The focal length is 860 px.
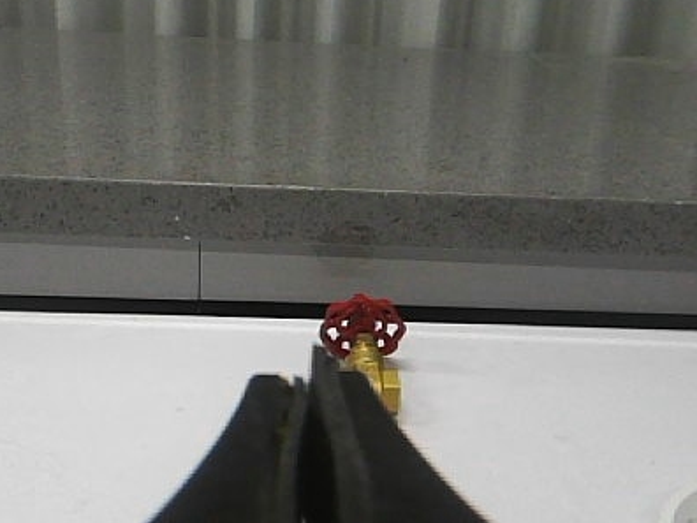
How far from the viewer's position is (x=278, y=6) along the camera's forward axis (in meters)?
1.106

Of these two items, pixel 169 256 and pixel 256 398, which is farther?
pixel 169 256

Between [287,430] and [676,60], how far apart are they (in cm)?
115.6

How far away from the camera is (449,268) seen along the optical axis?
0.600m

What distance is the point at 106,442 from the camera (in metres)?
0.454

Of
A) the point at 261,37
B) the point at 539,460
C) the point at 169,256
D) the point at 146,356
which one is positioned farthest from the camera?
the point at 261,37

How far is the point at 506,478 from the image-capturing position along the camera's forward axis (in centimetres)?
45.2

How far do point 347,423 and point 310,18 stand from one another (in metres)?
1.067

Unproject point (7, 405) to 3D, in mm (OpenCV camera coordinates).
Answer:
(-191, 81, 480)

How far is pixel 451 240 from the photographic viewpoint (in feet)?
1.893

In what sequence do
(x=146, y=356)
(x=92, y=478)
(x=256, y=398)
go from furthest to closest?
(x=146, y=356)
(x=92, y=478)
(x=256, y=398)

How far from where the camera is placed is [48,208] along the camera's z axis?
0.556 metres

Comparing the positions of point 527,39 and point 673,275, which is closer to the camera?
point 673,275

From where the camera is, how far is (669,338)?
0.603 meters

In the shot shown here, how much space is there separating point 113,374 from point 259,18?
0.688m

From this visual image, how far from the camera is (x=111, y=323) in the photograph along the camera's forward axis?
1.892ft

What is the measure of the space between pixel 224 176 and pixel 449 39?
0.656 meters

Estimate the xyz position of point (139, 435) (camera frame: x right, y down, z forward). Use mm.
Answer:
(-112, 94, 463)

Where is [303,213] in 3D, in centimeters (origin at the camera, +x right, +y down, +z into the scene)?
(-3.0, -3.1, 56.7)

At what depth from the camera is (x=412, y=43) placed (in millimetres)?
1134

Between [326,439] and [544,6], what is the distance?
1123 millimetres

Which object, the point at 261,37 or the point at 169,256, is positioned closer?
the point at 169,256

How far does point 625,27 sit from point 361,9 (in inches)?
13.72
